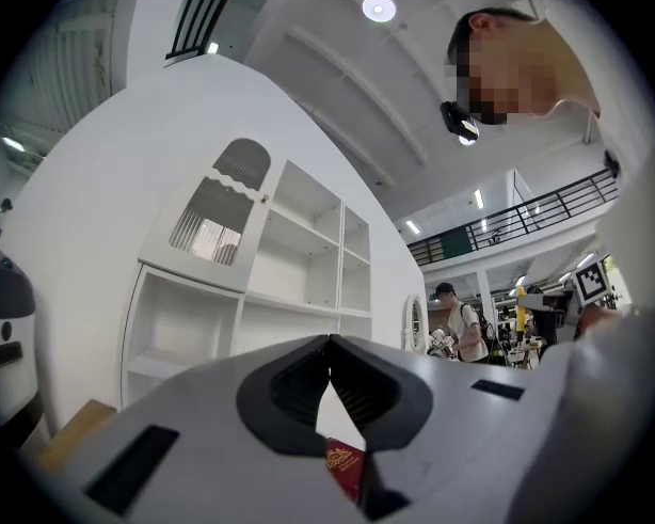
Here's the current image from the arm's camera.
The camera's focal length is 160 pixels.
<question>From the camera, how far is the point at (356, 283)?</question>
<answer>roughly 1.00 m</answer>
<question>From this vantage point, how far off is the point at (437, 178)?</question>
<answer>roughly 4.15 m</answer>
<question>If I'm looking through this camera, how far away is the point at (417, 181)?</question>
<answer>roughly 4.61 m</answer>
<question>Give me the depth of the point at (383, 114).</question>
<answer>roughly 3.32 m</answer>
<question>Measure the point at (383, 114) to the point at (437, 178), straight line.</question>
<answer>roughly 2.55 m</answer>
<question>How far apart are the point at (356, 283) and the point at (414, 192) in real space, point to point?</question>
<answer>roughly 5.20 m</answer>
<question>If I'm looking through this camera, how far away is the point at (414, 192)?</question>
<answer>roughly 4.71 m</answer>
